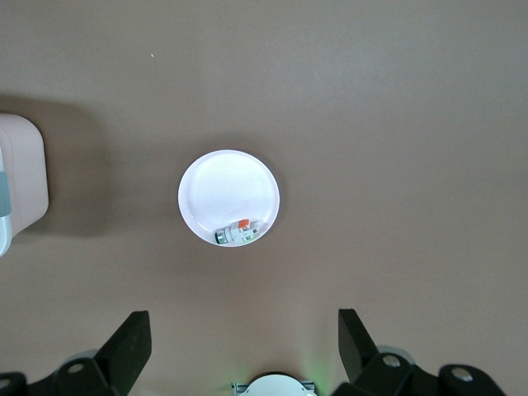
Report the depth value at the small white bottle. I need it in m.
From the look of it, the small white bottle is 0.580 m from the camera.
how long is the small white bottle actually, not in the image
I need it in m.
The span of the small white bottle along its longest direction is 0.084 m.
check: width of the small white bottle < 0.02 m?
No.
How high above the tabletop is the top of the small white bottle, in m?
The top of the small white bottle is 0.035 m above the tabletop.
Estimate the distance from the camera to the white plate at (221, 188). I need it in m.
Measured from the camera, the white plate at (221, 188) is 0.588 m away.
